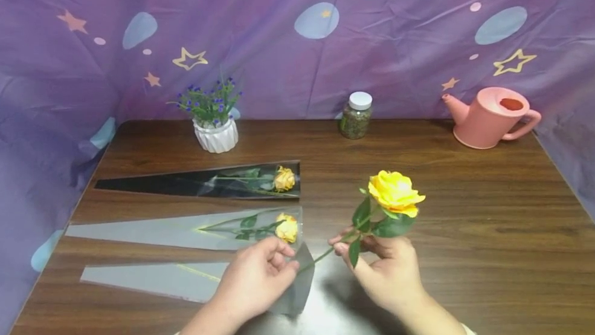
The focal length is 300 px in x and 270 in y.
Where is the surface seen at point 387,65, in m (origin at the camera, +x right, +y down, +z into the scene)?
(0.171, -0.214, 0.561)

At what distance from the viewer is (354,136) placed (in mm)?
687

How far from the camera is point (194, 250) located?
530mm

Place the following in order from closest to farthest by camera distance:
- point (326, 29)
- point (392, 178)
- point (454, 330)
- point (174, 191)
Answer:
point (392, 178) → point (454, 330) → point (326, 29) → point (174, 191)

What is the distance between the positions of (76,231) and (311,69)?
0.564 meters

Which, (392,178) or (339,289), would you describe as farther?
(339,289)

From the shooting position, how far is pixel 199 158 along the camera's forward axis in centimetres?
66.3

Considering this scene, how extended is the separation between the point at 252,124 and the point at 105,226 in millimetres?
396

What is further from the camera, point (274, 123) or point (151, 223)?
point (274, 123)

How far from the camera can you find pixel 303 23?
1.546ft

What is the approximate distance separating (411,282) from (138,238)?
465 millimetres

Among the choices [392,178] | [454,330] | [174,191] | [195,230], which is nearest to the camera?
[392,178]

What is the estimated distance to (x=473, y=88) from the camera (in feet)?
2.096

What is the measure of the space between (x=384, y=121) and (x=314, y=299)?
0.467m

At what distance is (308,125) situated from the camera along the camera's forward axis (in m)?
0.728

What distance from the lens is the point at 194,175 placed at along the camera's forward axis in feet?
2.044

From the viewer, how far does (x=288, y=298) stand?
47.3 cm

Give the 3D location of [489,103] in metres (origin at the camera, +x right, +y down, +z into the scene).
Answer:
(0.384, -0.142, 0.604)

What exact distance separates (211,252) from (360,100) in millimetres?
443

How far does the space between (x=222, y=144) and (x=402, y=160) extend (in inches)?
15.67

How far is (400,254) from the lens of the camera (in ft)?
1.122

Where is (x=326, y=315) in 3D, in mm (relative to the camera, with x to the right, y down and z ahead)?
(44, 258, 479)

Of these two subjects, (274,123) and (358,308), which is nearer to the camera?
(358,308)
